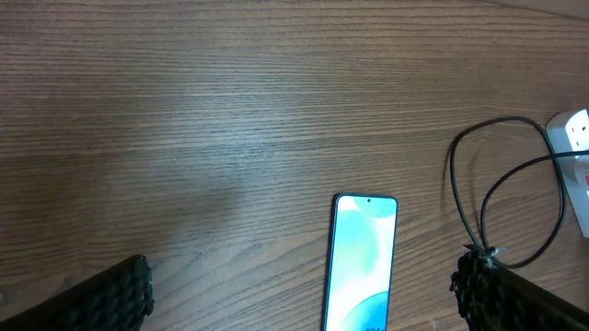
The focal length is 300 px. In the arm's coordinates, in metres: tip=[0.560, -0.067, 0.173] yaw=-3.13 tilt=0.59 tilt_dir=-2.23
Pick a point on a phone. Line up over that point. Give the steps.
Phone: pixel (359, 275)
Where the gripper would land: (215, 203)
Offset right in the image ≈ 0.143 m
Offset up in the image ≈ -0.079 m
Image right, in the arm's axes = (cos(yaw), sin(yaw)) = (cos(-3.13), sin(-3.13)) = (-1.000, -0.012)
Image up, in the arm's axes = (-sin(yaw), cos(yaw)) = (0.012, -1.000)
Move = offset right × image right + offset up × image up = 0.143 × (-1.000, -0.012) + (-0.079) × (0.012, -1.000) = (-0.144, 0.077) m
Target = tip + move = (0.560, -0.067) + (-0.144, 0.077) = (0.416, 0.010) m
Distance to move = √((-0.144)² + 0.077²) = 0.163 m
Lined up already (within 0.02 m)? 0.163 ≥ 0.02, so no
